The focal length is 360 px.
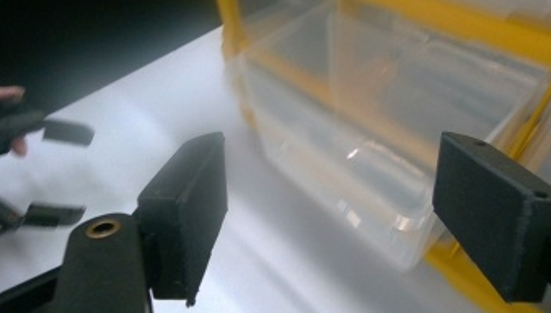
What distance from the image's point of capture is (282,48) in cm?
19.7

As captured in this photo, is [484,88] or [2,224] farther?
[2,224]

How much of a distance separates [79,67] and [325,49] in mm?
407

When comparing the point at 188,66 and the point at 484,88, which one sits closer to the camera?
the point at 484,88

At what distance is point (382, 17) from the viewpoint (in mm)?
190

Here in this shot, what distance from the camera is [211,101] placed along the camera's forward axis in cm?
45.9

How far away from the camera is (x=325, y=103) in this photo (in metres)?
0.277

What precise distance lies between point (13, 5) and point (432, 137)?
1.550ft

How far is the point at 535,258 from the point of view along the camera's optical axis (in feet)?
0.224

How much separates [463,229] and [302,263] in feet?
0.784

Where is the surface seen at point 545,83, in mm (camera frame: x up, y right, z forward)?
(32, 117, 145)

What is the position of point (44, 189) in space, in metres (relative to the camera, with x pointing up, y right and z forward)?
(-0.036, -0.248, 0.399)

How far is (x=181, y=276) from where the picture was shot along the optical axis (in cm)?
7.4

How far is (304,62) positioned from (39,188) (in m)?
0.339

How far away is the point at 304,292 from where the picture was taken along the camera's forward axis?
0.296 m

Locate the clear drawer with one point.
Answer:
[361,132]

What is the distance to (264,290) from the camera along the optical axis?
0.301m

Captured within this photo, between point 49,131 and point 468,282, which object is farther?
point 49,131
